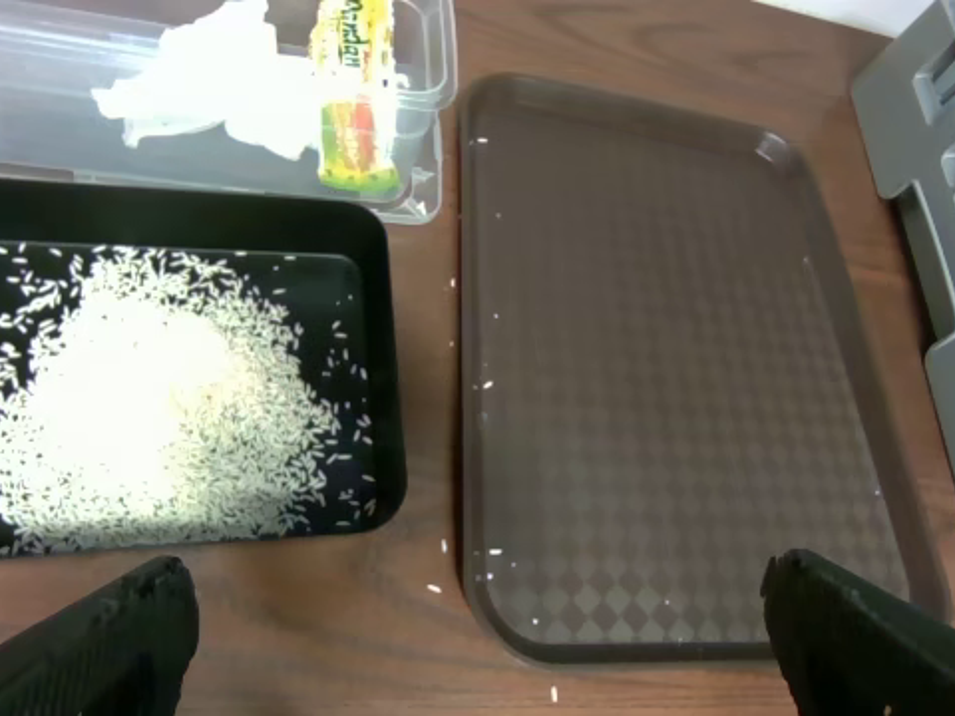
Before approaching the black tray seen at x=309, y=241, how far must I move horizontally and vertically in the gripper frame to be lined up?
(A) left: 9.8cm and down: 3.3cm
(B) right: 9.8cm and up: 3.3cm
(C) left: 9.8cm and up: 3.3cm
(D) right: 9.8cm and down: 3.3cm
A
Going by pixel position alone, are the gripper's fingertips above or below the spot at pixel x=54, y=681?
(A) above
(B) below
A
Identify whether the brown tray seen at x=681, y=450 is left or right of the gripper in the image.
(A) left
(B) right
B
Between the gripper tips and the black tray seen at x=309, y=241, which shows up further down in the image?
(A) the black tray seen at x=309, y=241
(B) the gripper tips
B
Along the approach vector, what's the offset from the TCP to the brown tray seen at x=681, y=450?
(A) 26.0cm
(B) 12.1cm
A
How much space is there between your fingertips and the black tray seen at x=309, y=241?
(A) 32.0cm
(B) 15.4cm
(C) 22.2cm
A
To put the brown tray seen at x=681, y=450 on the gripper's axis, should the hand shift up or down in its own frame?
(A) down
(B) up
A
